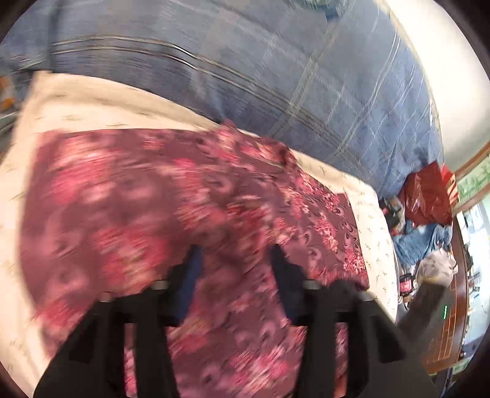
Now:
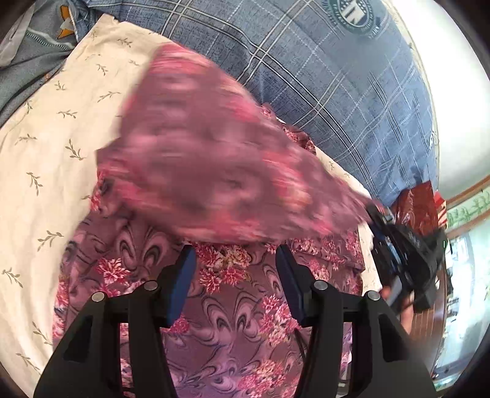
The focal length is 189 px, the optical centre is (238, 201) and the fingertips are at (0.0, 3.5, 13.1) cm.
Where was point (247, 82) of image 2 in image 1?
[200, 102]
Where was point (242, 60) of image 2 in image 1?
[187, 80]
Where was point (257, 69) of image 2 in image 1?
[207, 85]
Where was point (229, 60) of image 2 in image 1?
[173, 83]
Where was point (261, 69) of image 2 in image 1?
[212, 82]
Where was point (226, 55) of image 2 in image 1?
[168, 79]
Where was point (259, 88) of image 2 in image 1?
[216, 106]
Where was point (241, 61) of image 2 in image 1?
[186, 81]
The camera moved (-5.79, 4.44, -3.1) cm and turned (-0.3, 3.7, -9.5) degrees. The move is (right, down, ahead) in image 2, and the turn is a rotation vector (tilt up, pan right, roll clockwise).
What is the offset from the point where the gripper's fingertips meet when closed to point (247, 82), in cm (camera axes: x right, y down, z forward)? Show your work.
Match in image 1: (200, 102)
Lens distortion: too large to triangulate
Estimated depth ≈ 25.7 cm
Right of the camera ≈ 1.4 cm
Down from the camera ≈ -19.1 cm
Offset = (right, down, depth) - fingertips = (1.4, -19.1, 25.7) - (0.0, 3.5, 13.1) = (1.4, -22.6, 12.6) cm
Would the fingertips close on that exact spot? no
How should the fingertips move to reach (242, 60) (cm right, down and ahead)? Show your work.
Match in image 1: (187, 80)
Lens distortion: too large to triangulate
Estimated depth ≈ 22.8 cm
Right of the camera ≈ 0.6 cm
Down from the camera ≈ -21.5 cm
Offset = (right, down, depth) - fingertips = (0.6, -21.5, 22.8) - (0.0, 3.5, 13.1) = (0.6, -25.0, 9.7) cm
Would the fingertips close on that exact spot? no
